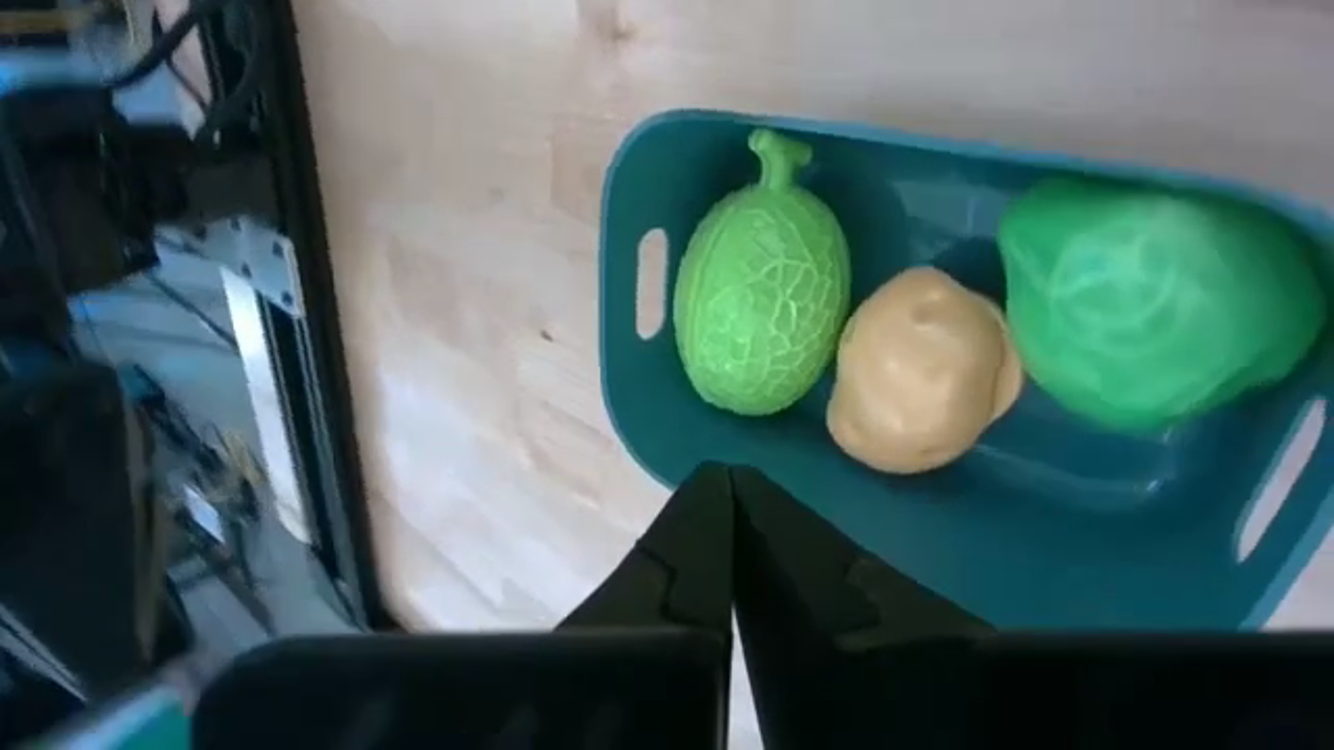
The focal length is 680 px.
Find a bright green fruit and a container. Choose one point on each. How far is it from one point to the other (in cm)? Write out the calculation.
Bright green fruit: at (766, 273), depth ~ 16.9 cm
Container: at (1068, 532), depth ~ 17.6 cm
Gap across the image ~ 10.4 cm
Depth gap = 17.6 - 16.9 = 0.7 cm
Straight-line distance = sqrt(gap across the image**2 + depth gap**2) = sqrt(10.4**2 + 0.7**2) = 10.4 cm
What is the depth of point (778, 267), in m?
0.17
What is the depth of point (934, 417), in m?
0.16
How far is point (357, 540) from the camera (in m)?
0.52
